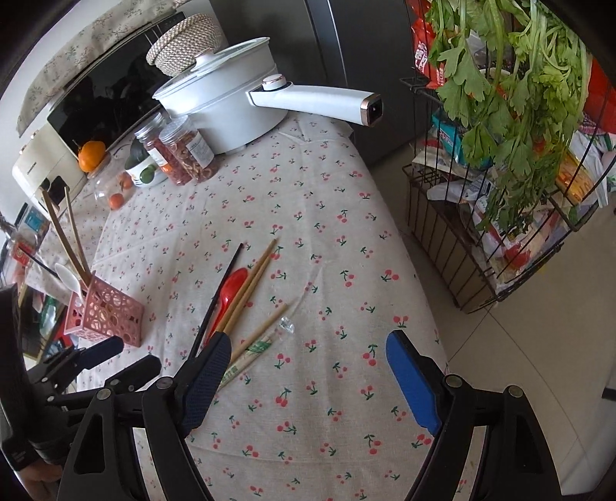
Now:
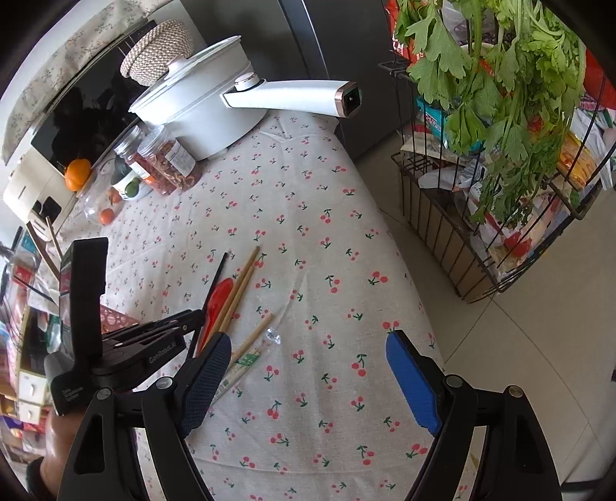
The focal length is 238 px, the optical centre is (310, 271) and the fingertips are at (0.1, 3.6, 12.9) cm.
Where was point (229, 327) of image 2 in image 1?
[241, 315]
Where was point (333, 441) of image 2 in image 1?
[341, 429]
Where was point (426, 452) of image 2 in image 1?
[428, 446]
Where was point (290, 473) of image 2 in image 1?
[295, 462]
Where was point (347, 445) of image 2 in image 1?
[355, 434]
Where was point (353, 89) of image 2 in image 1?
[377, 101]
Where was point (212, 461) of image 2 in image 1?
[212, 450]
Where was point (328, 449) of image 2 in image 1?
[336, 437]
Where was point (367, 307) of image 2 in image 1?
[379, 301]
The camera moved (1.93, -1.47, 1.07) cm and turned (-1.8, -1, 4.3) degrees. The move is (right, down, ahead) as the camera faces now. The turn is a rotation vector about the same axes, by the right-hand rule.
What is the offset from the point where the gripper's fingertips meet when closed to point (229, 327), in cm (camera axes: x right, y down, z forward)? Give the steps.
Same point in image 1: (241, 315)
Lens distortion: too large to triangulate
Depth: about 23.2 cm
Right of the camera: about -8.4 cm
Down from the camera: about 5.8 cm
From the fingertips = (right, down, depth) - fingertips = (-8.4, 5.8, 23.2) - (0.1, 3.6, 12.9) = (-8.5, 2.2, 10.3) cm
Between the fingers? no
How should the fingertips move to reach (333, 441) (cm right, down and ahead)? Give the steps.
Same point in image 1: (341, 429)
Lens distortion: too large to triangulate
Depth: about 15.6 cm
Right of the camera: about 1.9 cm
Down from the camera: about 13.7 cm
From the fingertips = (right, down, depth) - fingertips = (1.9, 13.7, 15.6) - (0.1, 3.6, 12.9) = (1.8, 10.1, 2.7) cm
Between the fingers? no
